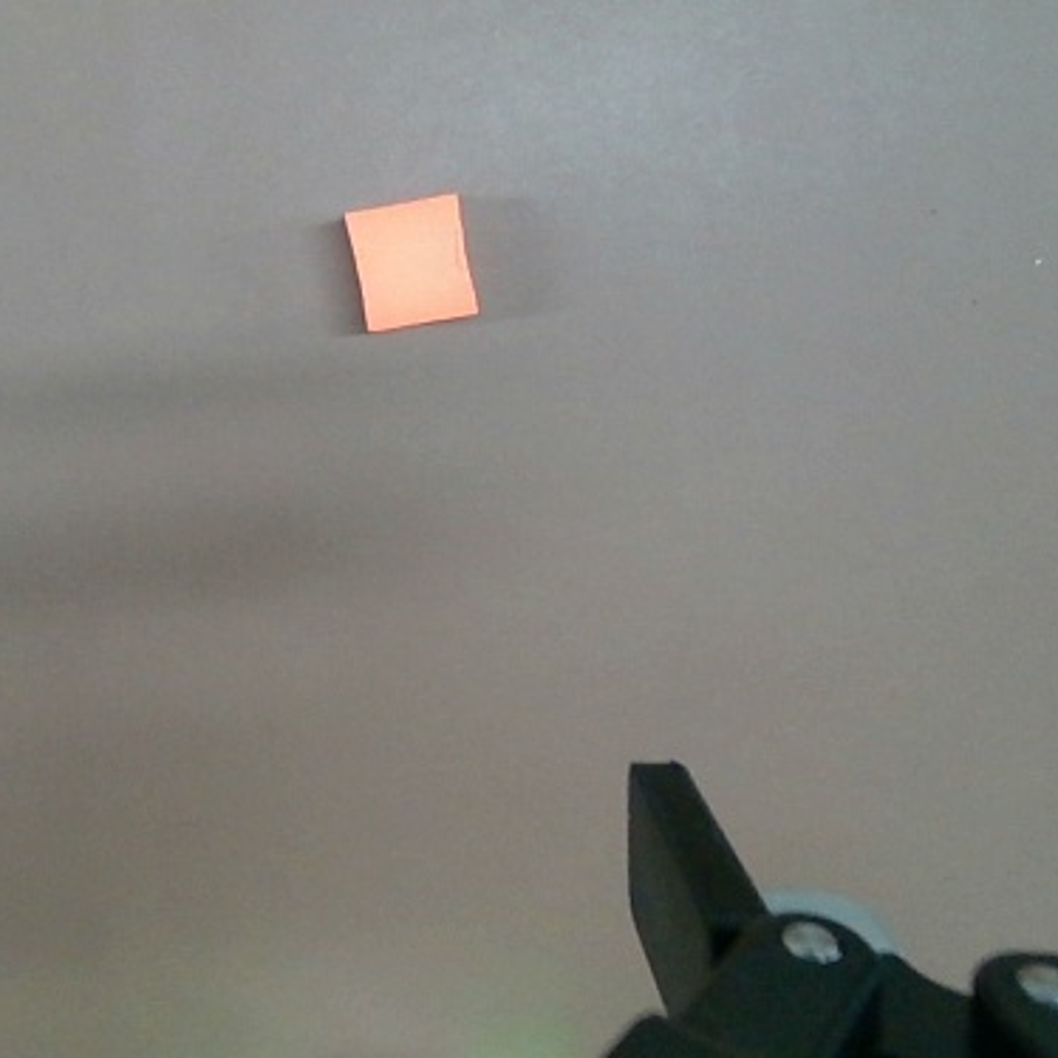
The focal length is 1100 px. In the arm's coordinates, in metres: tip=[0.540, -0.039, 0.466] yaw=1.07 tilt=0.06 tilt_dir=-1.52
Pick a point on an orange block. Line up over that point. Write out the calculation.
Orange block: pixel (408, 244)
Spot straight below the gripper: (394, 367)
Gap right in the image ≈ 0.009 m
Gap up in the image ≈ 0.070 m
Image right, in the arm's axes = (cos(yaw), sin(yaw)) = (cos(1.07), sin(1.07)) = (0.480, 0.877)
Image up, in the arm's axes = (-sin(yaw), cos(yaw)) = (-0.877, 0.480)
Move = gap right * image right + gap up * image up = 0.009 * (0.480, 0.877) + 0.070 * (-0.877, 0.480) = (-0.057, 0.041) m
New position = tip + move = (0.540, -0.039) + (-0.057, 0.041) = (0.483, 0.002) m
Length of the move = sqrt((-0.057)^2 + 0.041^2) = 0.070 m
Lined up already (within 0.02 m)? 0.070 >= 0.02, so no
